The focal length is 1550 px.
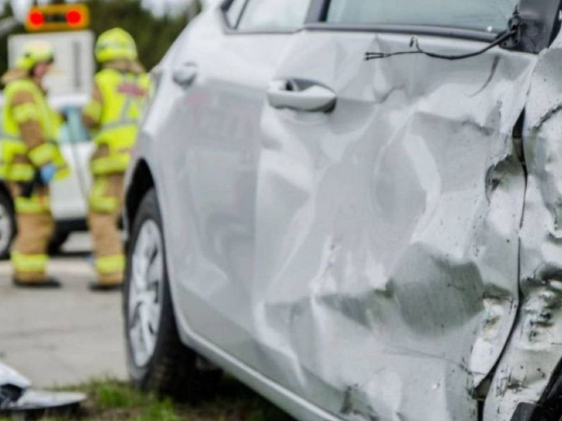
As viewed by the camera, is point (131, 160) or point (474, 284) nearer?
point (474, 284)

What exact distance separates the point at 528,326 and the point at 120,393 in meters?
2.95

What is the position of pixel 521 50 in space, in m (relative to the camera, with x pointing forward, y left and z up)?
(3.09, -0.48, 0.32)

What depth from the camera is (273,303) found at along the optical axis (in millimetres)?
4195

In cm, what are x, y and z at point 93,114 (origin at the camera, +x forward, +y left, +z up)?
(1087, 132, 67)

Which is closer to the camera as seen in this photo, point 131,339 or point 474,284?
point 474,284

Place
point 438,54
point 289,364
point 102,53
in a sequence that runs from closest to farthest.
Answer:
point 438,54
point 289,364
point 102,53

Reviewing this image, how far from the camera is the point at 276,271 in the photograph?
165 inches

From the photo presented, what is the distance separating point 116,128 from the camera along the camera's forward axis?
10871 millimetres

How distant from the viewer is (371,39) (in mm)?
3794

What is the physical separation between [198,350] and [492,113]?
6.99 ft

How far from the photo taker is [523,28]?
3.10 metres

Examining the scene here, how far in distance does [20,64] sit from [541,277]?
28.9 feet

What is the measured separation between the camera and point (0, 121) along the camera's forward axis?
15.0m

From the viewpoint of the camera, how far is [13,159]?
36.9ft

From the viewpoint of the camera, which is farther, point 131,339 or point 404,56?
point 131,339

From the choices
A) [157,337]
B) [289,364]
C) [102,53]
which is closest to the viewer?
[289,364]

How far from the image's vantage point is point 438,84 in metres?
3.41

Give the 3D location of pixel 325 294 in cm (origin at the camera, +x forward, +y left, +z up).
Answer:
(384, -11, -21)

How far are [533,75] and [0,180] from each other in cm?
1077

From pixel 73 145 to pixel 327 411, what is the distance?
9.46 m

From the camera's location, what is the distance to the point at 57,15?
2693 cm

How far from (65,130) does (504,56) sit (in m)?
10.9
